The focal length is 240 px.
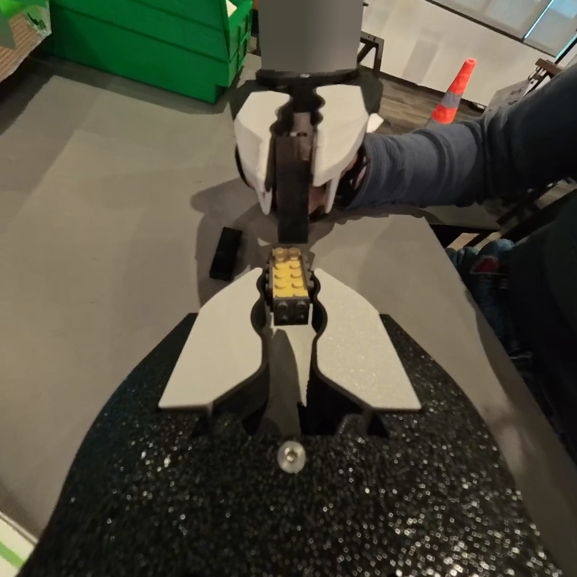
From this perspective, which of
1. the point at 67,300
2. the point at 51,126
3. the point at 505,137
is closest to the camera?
the point at 67,300

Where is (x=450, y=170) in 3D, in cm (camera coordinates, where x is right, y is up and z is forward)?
(19.2, 13.9, 28.6)

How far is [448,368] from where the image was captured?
0.632ft

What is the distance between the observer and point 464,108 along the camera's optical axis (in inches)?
136.75

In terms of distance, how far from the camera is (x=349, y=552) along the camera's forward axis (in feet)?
0.126

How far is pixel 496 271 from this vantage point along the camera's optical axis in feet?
0.984

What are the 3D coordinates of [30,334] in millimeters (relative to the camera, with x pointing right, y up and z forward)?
(-143, -26, 134)

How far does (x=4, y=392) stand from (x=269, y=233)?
19.0 centimetres

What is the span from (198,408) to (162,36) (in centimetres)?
39.6

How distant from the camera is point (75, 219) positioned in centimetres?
18.0

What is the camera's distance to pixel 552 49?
316.7 cm

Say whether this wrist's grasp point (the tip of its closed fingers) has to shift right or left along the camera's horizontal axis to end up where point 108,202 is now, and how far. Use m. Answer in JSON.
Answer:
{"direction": "left", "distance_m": 0.147}

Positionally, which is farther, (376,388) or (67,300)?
(67,300)

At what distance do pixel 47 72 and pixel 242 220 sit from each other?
0.974 ft

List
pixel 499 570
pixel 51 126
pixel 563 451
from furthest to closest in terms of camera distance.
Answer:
pixel 51 126 > pixel 563 451 > pixel 499 570

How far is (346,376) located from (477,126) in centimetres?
38.4

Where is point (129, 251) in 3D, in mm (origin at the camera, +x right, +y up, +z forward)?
(-117, 27, 178)

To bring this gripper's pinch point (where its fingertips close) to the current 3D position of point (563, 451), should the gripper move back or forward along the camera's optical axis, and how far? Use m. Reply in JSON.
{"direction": "forward", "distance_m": 0.033}

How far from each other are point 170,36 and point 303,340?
0.364 meters

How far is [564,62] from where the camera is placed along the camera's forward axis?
310.8 cm

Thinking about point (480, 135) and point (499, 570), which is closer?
point (499, 570)

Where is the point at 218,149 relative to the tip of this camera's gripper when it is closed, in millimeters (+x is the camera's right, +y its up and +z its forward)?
(-81, 151, 134)

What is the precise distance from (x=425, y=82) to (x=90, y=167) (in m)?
4.560

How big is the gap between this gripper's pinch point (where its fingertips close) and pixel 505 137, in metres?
0.334

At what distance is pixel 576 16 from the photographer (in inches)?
116.04

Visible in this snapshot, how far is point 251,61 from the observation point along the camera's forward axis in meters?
0.459

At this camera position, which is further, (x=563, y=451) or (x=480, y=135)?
(x=480, y=135)
